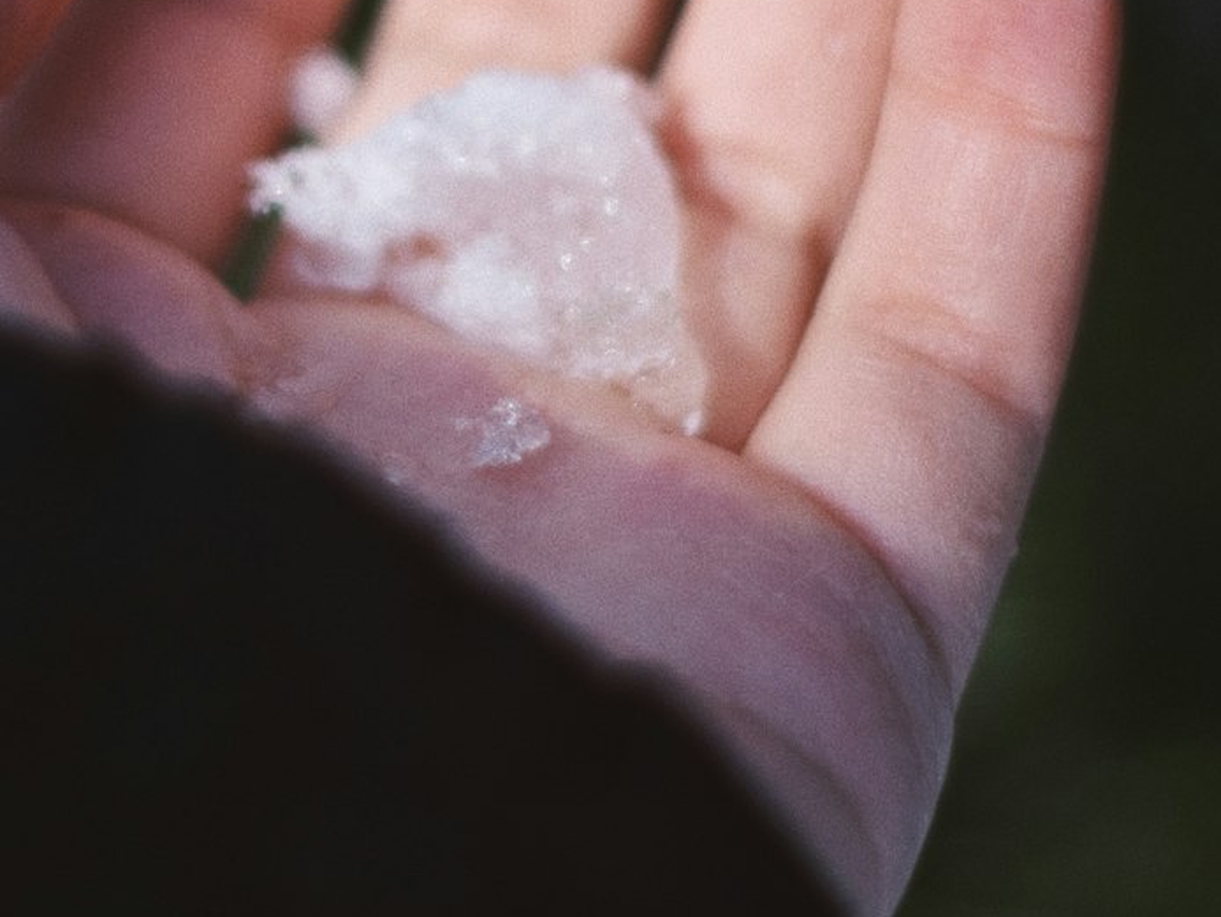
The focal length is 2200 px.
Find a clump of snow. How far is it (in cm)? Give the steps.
Location: (511, 224)
Opposite edges: (261, 161), (676, 287)
Size in the image = √((676 − 261)² + (287 − 161)²) = 434 px
True size ≈ 3.0 cm
Depth = focal length × true size ÷ size in the image = 2200 × 3.0 ÷ 434 = 15.2 cm
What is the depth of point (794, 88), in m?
0.156
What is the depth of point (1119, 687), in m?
0.172
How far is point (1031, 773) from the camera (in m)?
0.173
